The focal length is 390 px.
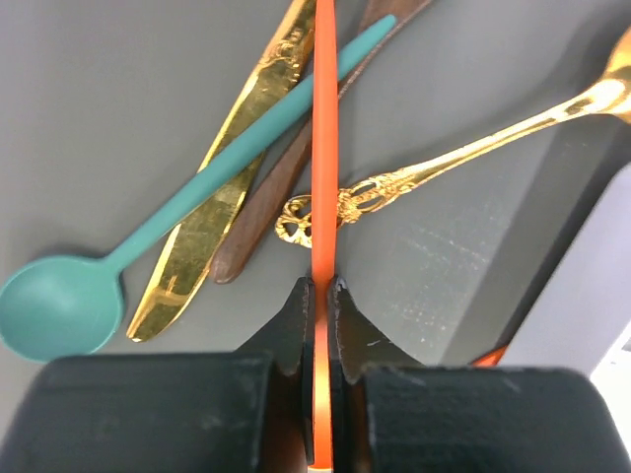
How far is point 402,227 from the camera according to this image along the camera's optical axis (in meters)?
0.142

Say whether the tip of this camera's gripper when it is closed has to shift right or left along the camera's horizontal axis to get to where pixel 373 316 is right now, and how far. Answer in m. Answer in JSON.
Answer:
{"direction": "right", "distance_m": 0.020}

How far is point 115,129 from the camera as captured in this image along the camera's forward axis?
133 millimetres

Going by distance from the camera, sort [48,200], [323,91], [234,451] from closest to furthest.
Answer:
[234,451]
[323,91]
[48,200]

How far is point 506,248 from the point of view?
0.144m

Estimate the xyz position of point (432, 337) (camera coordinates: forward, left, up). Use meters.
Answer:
(0.157, -0.046, -0.041)

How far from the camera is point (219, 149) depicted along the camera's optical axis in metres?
0.131

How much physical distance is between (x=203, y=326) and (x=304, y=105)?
96mm

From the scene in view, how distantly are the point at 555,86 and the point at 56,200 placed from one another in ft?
0.591

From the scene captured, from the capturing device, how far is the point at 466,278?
0.148 m

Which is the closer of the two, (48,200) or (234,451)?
(234,451)

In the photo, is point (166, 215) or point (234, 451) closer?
point (234, 451)

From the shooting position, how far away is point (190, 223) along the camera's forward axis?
0.455 feet

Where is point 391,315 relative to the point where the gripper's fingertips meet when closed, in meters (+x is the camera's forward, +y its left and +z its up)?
(0.005, -0.028, -0.012)

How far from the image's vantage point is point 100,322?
148 millimetres

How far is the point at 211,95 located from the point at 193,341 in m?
0.097

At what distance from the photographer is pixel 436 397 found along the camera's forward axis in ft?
0.104

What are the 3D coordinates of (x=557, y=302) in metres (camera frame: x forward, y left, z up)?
(0.137, -0.085, -0.023)

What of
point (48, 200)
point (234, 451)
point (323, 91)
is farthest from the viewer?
point (48, 200)

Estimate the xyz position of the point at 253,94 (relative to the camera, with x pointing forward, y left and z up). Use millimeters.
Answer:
(126, 22, 47)

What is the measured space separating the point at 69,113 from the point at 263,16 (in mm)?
75

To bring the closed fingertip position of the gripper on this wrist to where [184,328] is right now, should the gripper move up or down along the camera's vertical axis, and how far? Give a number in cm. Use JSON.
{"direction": "down", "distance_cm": 1.8}

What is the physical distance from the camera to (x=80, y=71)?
5.02 inches

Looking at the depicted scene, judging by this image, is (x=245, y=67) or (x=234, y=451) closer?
(x=234, y=451)

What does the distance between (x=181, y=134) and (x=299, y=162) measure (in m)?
0.042

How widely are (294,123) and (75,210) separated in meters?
0.089

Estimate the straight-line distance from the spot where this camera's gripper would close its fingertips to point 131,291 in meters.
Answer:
0.075
